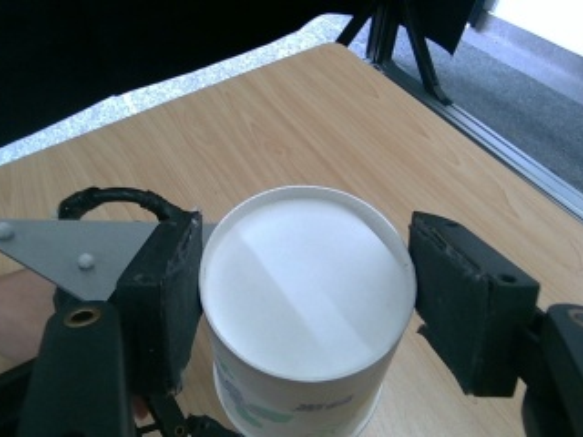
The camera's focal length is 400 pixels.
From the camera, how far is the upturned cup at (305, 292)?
around 9cm
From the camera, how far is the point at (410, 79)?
around 155cm
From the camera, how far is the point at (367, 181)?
around 44cm
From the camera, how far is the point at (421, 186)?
around 44cm
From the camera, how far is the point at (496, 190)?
around 43cm
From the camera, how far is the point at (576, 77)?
around 151cm
